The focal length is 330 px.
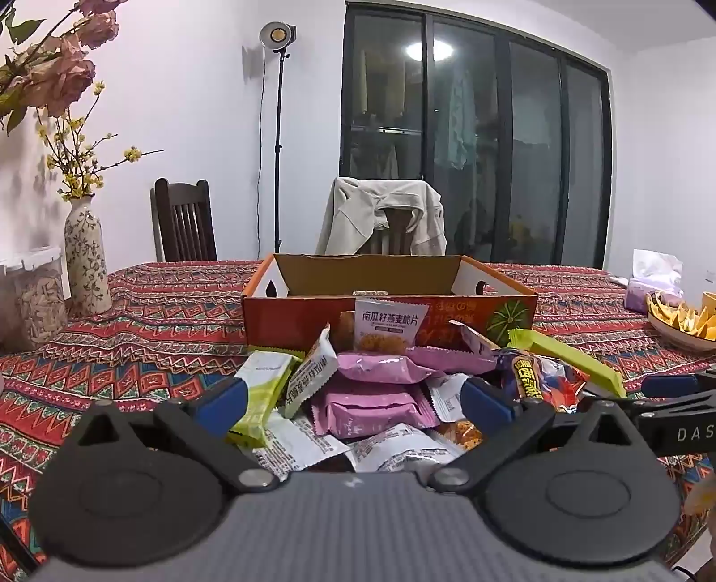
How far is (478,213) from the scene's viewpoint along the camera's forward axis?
7.517ft

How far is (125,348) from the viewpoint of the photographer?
316 mm

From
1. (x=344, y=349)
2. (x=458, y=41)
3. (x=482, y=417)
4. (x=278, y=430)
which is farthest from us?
(x=458, y=41)

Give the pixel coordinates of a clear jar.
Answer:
[34, 300]

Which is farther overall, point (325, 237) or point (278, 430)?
point (325, 237)

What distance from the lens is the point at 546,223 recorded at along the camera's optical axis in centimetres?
227.9

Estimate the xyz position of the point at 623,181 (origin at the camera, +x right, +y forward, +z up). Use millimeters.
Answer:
(2275, 2025, 1003)

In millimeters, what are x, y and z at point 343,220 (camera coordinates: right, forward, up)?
(-49, 1399, 335)

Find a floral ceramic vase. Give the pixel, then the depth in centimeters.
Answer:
(87,260), 39.3 centimeters

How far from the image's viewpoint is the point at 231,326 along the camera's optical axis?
417 millimetres

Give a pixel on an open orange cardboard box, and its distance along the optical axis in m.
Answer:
[287,314], 0.319 m

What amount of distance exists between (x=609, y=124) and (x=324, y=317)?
314.1cm

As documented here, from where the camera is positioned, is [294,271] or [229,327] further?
[294,271]

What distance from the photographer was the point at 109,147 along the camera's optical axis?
55.7cm

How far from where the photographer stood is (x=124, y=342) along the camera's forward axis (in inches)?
12.96

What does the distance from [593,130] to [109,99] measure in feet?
10.403

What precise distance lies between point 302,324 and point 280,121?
5.918 ft

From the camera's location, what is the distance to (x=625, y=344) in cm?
36.8

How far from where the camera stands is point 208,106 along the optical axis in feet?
3.644

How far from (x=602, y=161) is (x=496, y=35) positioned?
1399mm

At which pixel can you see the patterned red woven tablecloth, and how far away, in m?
(148, 323), 0.410 m
